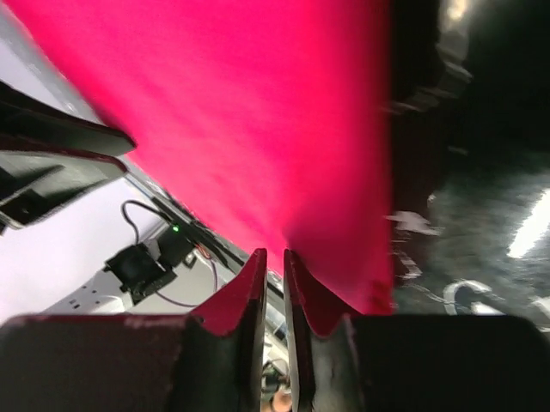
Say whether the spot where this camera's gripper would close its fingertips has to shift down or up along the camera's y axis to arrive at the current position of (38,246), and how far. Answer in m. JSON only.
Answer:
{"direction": "down", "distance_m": 0.061}

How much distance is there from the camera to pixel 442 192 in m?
0.085

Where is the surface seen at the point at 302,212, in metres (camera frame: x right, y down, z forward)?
(0.009, 0.001, 0.128)

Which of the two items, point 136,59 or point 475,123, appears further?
point 136,59

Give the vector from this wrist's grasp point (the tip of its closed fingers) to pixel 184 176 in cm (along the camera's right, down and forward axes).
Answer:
(-5.6, -4.0, 5.6)

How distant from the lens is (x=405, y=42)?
6.2 centimetres

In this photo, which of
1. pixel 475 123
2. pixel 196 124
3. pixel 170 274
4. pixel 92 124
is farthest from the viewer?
pixel 170 274

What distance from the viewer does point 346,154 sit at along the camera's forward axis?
3.61 inches

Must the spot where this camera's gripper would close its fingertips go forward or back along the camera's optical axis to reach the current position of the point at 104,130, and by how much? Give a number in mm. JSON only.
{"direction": "forward", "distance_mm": 75}

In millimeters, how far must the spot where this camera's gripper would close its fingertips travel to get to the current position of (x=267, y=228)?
19

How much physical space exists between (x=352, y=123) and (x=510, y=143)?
0.034m

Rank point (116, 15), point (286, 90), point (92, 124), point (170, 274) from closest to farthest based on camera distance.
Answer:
point (286, 90), point (116, 15), point (92, 124), point (170, 274)

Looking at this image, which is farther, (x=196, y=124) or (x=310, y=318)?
(x=196, y=124)

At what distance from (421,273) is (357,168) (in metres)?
0.056

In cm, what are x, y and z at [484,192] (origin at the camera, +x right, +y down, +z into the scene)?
(4.7, -0.4, 7.5)

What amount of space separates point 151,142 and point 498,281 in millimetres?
187

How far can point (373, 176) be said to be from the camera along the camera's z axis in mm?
92

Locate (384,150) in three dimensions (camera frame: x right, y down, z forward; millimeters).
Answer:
(27, -15, 86)

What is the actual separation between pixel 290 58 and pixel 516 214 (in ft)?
0.204

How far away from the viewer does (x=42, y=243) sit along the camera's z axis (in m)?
0.724

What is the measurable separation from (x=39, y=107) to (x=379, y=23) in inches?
9.16

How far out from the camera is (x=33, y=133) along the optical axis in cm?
22.1

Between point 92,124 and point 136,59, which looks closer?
point 136,59

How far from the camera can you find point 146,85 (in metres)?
0.147

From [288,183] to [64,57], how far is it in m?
0.164

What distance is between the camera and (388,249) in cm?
12.5

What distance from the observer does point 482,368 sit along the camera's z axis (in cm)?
3.1
